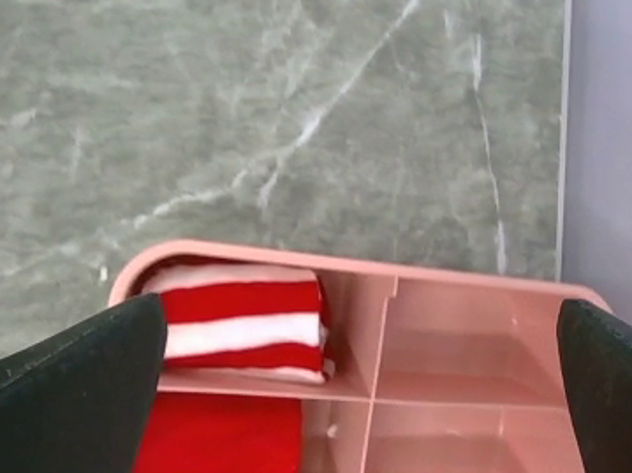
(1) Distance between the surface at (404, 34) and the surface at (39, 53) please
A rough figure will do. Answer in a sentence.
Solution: The real-world distance between the surface at (404, 34) and the surface at (39, 53) is approximately 188 mm.
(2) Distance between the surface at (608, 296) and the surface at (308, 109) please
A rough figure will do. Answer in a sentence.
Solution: The real-world distance between the surface at (608, 296) and the surface at (308, 109) is approximately 209 mm.
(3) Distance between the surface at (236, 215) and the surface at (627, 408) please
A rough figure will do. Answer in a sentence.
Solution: The real-world distance between the surface at (236, 215) and the surface at (627, 408) is approximately 283 mm.
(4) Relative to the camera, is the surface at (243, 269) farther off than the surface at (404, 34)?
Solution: No.
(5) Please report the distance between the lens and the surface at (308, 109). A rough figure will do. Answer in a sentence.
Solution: Seen from the camera, the surface at (308, 109) lies at a depth of 375 mm.
